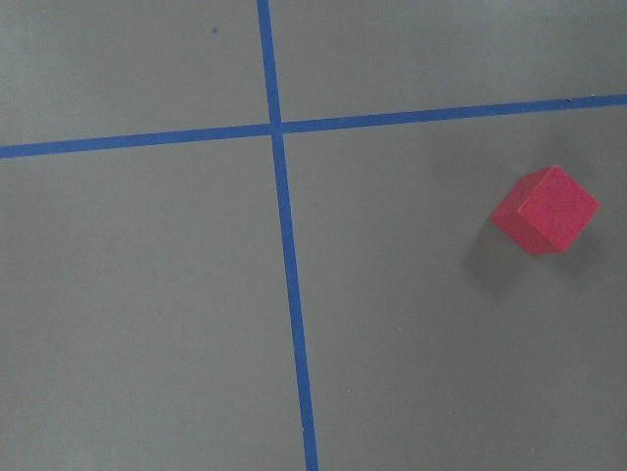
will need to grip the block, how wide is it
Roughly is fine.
Approx. 6 cm
